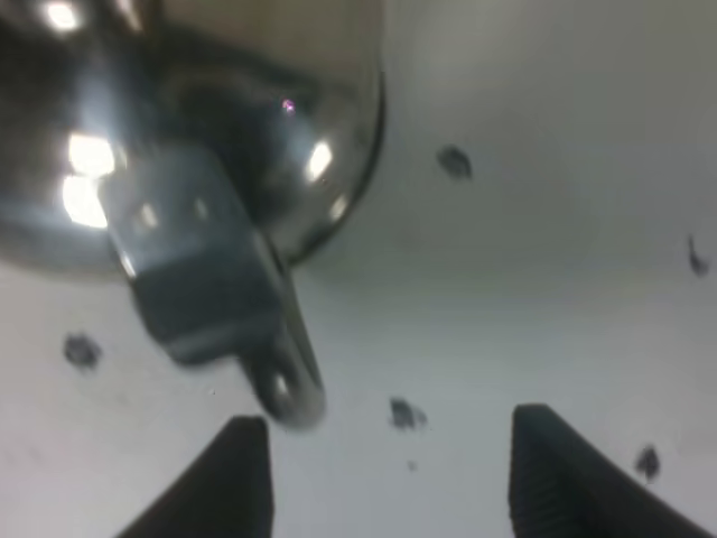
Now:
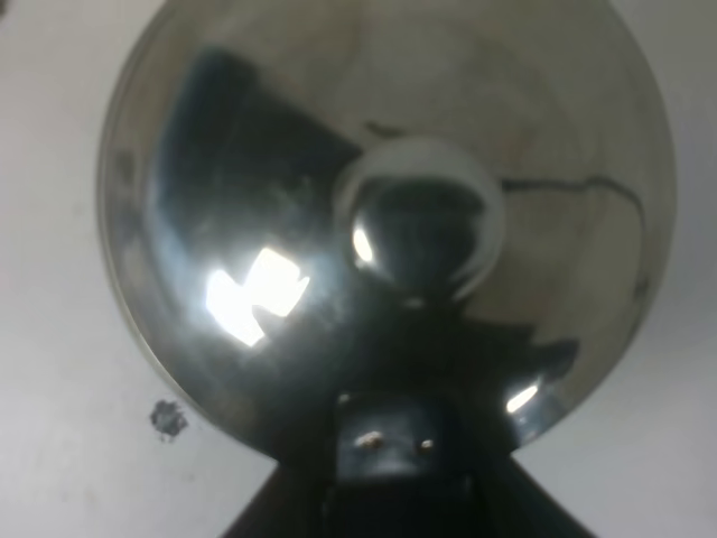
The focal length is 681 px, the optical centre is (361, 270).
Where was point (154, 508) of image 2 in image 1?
[103, 445]
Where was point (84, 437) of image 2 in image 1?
[8, 399]
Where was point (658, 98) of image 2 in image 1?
out of view
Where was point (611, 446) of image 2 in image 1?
[526, 227]
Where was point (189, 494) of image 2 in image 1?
[134, 420]
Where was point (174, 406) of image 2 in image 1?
[84, 338]
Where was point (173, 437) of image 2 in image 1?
[95, 369]
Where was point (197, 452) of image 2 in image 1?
[125, 375]
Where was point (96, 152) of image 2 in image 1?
out of view
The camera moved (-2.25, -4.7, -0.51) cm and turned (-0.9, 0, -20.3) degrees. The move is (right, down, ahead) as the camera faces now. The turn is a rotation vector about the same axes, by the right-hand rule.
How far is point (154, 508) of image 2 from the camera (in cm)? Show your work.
Same point in image 1: (103, 445)
Lens distortion: small
With the camera's turn undone = (103, 445) rotated by (0.9, 0, 20.3) degrees = (61, 334)
Shift in y = 334 − 508 = -174 px
Pixels from centre = 334 − 270 = 64 px
Depth = (focal length × move down − pixels from centre × move ahead) / shift = (681 × (-4.7) − 64 × (-0.51)) / (-174) = (-3200.7 − (-32.64)) / (-174) = -3168.06 / (-174) = 18.2 cm
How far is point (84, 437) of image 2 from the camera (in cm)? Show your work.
Same point in image 1: (8, 399)
Lens distortion: small
With the camera's turn undone = (8, 399) rotated by (0.9, 0, 20.3) degrees = (-12, 258)
Shift in y = 258 − 437 = -179 px
Pixels from centre = 258 − 270 = -12 px
Depth = (focal length × move down − pixels from centre × move ahead) / shift = (681 × (-4.7) − (-12) × (-0.51)) / (-179) = (-3200.7 − 6.12) / (-179) = -3206.82 / (-179) = 17.9 cm
